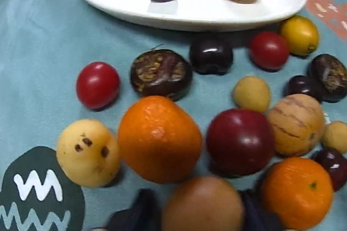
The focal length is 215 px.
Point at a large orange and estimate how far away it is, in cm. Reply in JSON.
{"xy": [159, 138], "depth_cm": 9.7}
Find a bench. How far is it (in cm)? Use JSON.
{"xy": [19, 56], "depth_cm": 14.5}
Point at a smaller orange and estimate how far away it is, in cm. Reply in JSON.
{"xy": [297, 192], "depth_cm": 9.7}
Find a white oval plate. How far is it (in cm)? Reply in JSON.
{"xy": [282, 4], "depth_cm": 18.0}
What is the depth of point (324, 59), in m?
0.149
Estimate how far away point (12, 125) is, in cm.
12.3
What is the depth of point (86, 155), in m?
0.097
